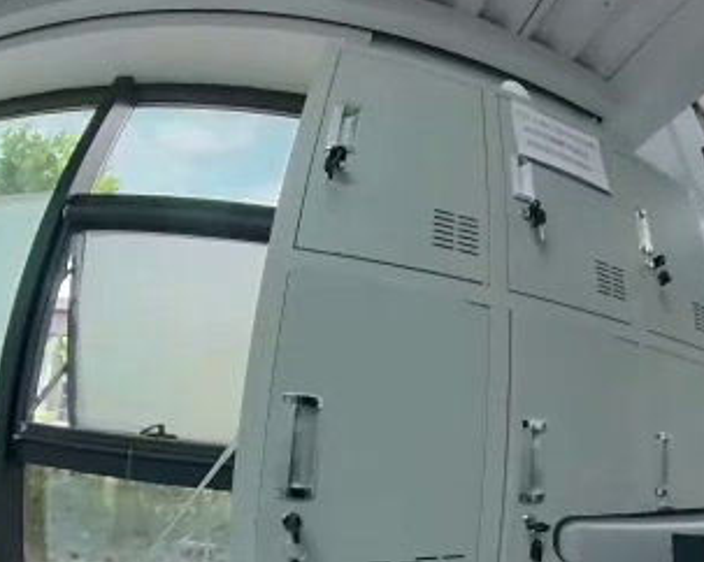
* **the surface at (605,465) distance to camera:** 37 centimetres
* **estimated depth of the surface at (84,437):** 86 centimetres
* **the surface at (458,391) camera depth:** 39 centimetres
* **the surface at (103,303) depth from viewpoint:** 119 centimetres
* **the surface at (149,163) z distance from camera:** 140 centimetres
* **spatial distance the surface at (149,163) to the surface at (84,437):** 107 centimetres
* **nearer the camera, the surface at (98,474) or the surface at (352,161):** the surface at (352,161)
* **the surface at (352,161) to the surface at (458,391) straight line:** 34 centimetres
